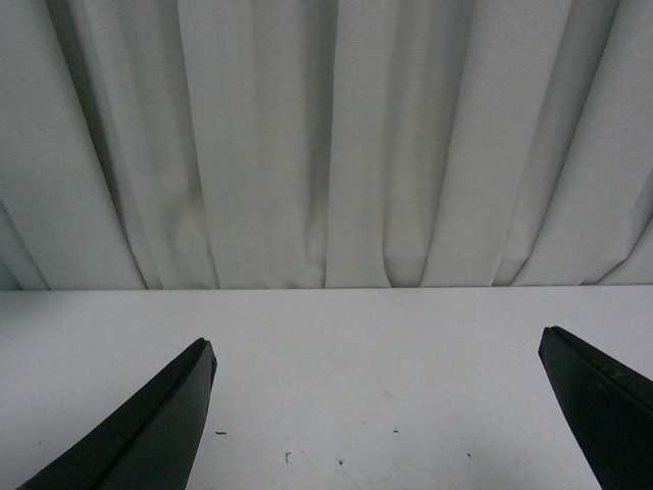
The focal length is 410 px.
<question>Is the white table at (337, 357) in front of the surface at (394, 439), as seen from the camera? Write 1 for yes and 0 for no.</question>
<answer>0</answer>
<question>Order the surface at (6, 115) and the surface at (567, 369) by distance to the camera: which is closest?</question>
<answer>surface at (567, 369)</answer>
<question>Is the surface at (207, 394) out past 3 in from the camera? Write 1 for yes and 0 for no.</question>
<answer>1</answer>
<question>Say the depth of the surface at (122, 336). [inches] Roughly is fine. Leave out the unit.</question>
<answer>19</answer>
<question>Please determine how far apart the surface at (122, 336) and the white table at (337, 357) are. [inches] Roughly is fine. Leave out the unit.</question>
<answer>10</answer>
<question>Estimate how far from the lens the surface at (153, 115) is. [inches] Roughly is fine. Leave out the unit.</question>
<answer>16</answer>
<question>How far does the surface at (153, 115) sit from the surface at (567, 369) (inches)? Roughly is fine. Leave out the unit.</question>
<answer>17</answer>
